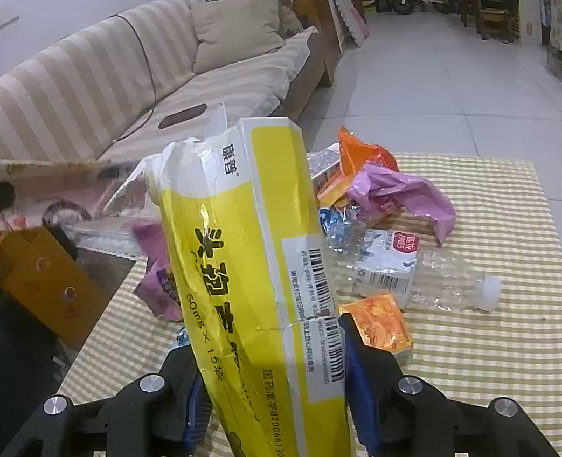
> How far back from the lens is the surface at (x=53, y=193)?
about 19.5 centimeters
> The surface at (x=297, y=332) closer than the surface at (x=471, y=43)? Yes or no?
yes
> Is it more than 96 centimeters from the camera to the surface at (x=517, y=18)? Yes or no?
yes
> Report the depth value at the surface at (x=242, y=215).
about 8.8 centimeters
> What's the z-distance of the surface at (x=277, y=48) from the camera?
about 137.7 centimeters
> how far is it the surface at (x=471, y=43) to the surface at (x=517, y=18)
about 57.2 centimeters
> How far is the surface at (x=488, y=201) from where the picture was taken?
about 34.6 centimeters
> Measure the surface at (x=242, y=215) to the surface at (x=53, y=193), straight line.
about 18.6 centimeters
